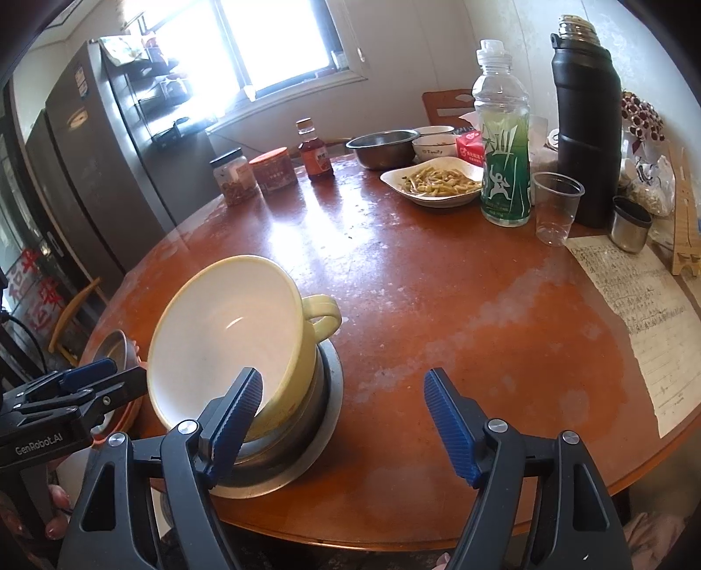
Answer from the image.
The distance from the camera to the spot at pixel <164, 106> is 771mm.
From the camera's viewpoint, the closer of the metal bowl at <306, 442> and the spot at pixel <532, 385> is the metal bowl at <306, 442>.
From the camera's viewpoint, the farther of the spot at pixel <378, 211> and the spot at pixel <347, 397> is the spot at pixel <378, 211>.
In camera coordinates, the spot at pixel <186, 391> has a depth of 139mm.
Comparing the spot at pixel <211, 289> with the spot at pixel <381, 82>, the object at greater depth is the spot at pixel <381, 82>.
In the real scene, the metal bowl at <306, 442> and the spot at pixel <211, 289> are separated by 113mm, point to point.
